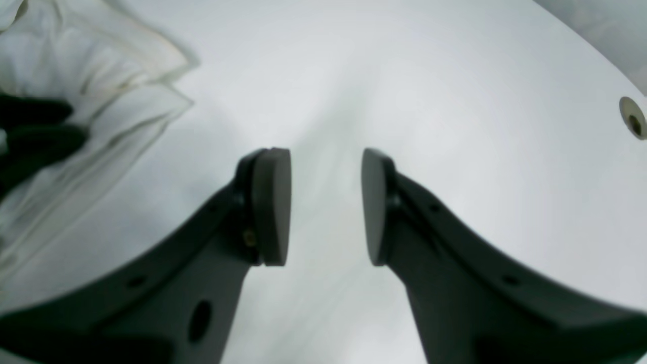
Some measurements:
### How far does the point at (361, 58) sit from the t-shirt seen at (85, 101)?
0.264 m

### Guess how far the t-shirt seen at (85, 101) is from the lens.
0.229 m

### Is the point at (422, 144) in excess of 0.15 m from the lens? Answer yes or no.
Yes

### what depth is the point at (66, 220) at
0.202 m

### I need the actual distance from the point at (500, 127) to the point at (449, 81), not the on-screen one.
0.082 m

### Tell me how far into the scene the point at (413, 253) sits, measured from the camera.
0.081 m

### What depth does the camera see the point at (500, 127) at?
0.329 m

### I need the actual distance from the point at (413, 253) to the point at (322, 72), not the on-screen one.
0.254 m

